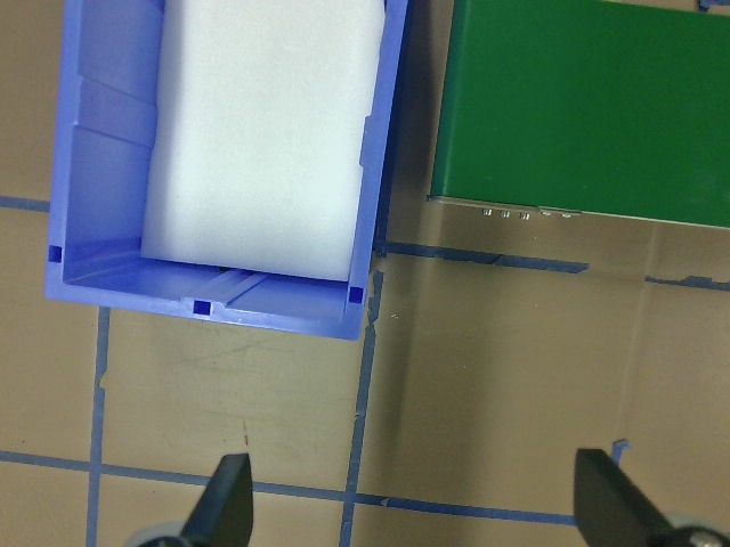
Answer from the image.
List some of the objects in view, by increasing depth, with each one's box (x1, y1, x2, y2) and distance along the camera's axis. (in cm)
1. blue plastic bin: [46, 0, 408, 340]; 35.3 cm
2. green box: [432, 0, 730, 227]; 37.9 cm
3. white foam sheet: [141, 0, 384, 280]; 42.0 cm

